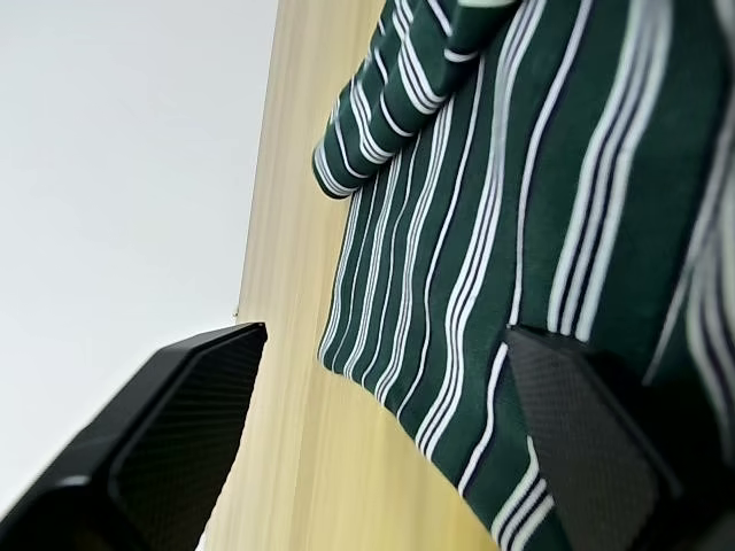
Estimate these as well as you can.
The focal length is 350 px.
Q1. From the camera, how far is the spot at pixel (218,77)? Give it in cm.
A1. The depth is 61.7 cm.

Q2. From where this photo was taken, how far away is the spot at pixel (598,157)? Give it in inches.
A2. It's 3.1 in away.

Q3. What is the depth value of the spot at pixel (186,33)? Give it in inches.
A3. The spot at pixel (186,33) sits about 23.2 in away.

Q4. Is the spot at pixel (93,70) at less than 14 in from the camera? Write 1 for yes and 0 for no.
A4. 0

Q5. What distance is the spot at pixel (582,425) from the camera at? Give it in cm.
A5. 6.1 cm.

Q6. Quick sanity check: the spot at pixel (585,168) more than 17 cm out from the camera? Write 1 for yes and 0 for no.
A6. 0

